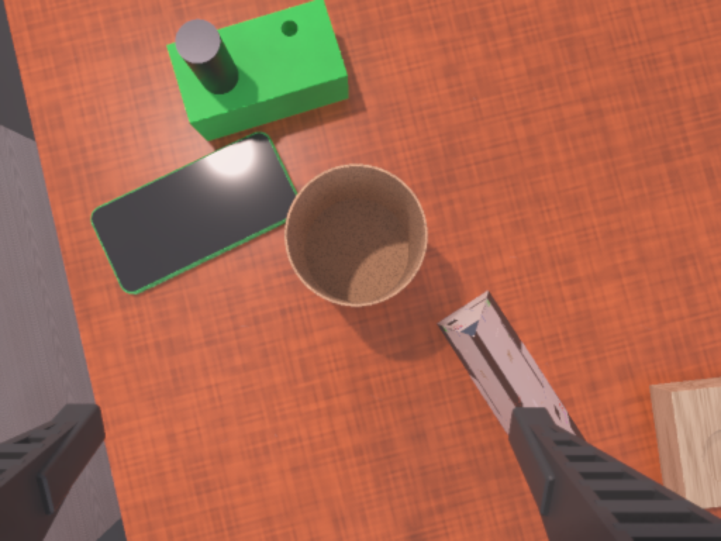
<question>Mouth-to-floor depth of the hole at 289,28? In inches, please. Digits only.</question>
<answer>0.6</answer>
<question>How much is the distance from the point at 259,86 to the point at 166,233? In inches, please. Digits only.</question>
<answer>5.3</answer>
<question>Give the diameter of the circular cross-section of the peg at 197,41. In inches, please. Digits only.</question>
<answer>1.1</answer>
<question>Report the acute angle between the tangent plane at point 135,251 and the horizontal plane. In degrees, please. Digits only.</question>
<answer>0</answer>
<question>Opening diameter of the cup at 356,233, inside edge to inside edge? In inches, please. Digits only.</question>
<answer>3.3</answer>
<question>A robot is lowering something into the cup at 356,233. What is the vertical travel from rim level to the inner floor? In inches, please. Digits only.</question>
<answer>4.1</answer>
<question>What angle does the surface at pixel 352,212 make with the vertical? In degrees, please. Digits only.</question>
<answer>90</answer>
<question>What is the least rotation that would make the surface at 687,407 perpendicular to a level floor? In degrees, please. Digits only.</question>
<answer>90</answer>
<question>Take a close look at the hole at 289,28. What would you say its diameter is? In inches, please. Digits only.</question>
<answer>0.5</answer>
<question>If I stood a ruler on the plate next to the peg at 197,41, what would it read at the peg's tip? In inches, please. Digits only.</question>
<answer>2.0</answer>
